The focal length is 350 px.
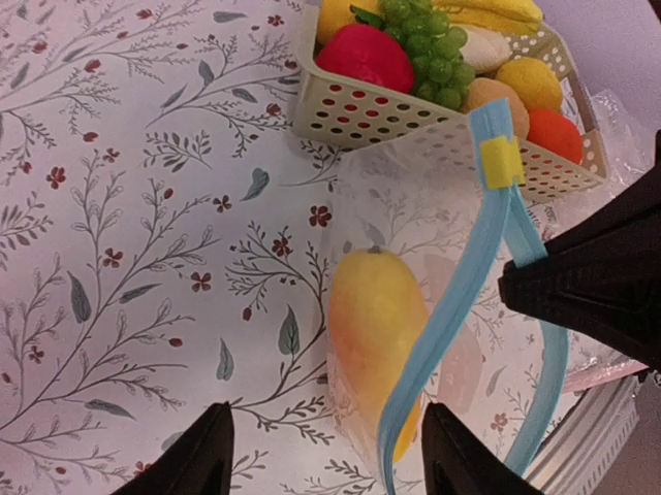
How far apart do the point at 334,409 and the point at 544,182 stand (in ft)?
0.838

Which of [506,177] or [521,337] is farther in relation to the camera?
[521,337]

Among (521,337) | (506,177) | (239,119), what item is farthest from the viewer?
(521,337)

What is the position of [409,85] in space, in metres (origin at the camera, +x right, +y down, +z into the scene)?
(0.057, -0.109, 0.222)

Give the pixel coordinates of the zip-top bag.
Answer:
[413, 206]

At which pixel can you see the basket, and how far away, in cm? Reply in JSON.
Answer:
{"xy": [413, 113], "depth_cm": 20.8}

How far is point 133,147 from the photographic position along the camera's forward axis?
0.221 metres

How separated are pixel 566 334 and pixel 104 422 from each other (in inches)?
10.09

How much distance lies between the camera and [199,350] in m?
0.203

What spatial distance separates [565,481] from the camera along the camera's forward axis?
0.250 metres

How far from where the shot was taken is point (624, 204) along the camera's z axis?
0.282 feet

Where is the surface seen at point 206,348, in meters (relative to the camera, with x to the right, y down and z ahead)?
(-0.076, 0.066, 0.204)

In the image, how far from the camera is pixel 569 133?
255 mm

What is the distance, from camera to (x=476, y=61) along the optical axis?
11.29 inches

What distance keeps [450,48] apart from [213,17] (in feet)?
0.701

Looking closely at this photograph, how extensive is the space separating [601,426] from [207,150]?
1.603 ft

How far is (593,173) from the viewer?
0.781 ft

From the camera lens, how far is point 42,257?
0.606ft

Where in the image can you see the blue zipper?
(454, 278)

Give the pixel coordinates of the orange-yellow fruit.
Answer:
(377, 330)
